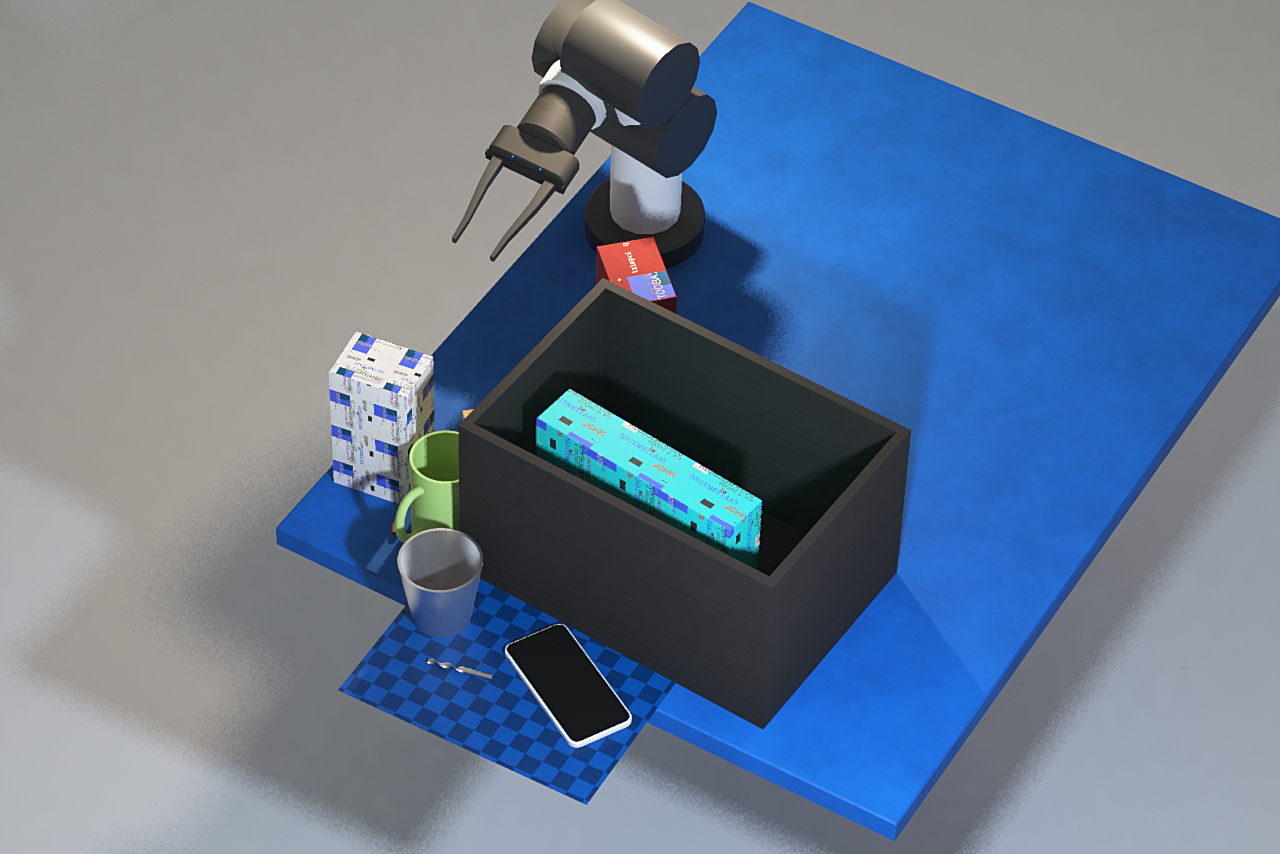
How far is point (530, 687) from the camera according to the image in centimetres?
422.7

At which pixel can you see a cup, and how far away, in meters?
(440,579), 4.306 meters

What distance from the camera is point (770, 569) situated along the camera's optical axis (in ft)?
14.269

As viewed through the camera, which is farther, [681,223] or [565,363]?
[681,223]

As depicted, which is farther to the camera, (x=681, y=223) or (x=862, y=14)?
(x=862, y=14)

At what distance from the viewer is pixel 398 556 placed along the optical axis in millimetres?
4240

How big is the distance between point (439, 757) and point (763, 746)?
2.889ft

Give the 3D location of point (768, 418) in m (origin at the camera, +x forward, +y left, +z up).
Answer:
(4.300, -0.134, 0.009)

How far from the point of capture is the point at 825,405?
13.884ft

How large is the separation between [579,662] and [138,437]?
4.121ft

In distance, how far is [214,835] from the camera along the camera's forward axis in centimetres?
489.8

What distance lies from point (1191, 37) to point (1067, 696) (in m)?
1.254

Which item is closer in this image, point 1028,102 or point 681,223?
point 681,223

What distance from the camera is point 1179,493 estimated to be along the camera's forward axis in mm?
5308

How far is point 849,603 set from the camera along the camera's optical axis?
13.993 feet

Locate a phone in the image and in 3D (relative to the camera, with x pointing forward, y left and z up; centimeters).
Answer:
(568, 685), at (422.8, 7.3, -26.5)

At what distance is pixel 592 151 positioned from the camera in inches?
225.40

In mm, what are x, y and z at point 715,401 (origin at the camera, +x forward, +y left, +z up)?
(4335, -79, 27)

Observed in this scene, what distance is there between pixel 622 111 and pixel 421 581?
22.25 inches
